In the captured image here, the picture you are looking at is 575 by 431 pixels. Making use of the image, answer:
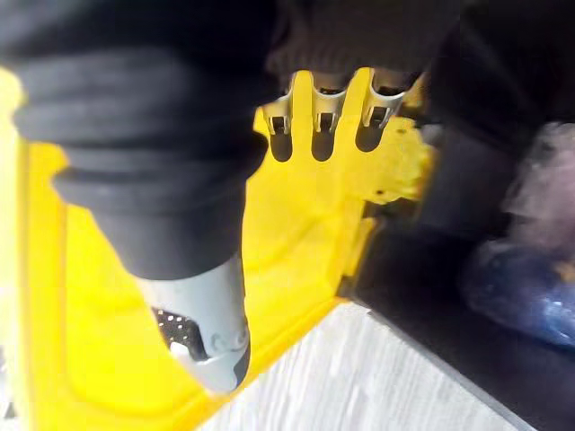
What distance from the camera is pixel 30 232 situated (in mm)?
108

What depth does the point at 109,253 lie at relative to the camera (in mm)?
137

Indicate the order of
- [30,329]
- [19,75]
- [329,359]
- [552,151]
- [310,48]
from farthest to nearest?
[329,359], [552,151], [30,329], [310,48], [19,75]

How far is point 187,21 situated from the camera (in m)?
0.037

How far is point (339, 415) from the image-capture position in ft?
2.726

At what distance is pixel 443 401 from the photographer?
597 mm

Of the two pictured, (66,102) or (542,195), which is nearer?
(66,102)

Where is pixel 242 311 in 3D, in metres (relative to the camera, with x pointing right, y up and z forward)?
(-0.009, -0.021, 0.068)

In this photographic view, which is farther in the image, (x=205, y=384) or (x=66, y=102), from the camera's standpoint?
(x=205, y=384)

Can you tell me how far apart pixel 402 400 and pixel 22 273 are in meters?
0.807

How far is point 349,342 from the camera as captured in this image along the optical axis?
0.833 meters

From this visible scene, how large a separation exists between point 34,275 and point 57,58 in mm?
119

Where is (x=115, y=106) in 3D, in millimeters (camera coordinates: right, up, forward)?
(-23, 17, 39)

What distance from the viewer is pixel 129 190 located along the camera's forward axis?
0.046 m

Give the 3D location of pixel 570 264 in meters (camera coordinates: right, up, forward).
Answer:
(0.366, -0.047, 0.335)

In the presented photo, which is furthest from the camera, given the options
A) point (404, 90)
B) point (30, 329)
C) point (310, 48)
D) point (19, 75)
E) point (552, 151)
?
point (552, 151)

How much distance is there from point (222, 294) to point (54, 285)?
4.21 inches

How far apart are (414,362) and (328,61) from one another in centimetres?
77.1

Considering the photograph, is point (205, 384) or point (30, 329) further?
point (30, 329)

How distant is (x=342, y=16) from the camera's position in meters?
0.057

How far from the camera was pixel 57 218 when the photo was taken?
0.113 m

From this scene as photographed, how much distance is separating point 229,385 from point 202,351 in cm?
2.2

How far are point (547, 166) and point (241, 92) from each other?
46.5 cm
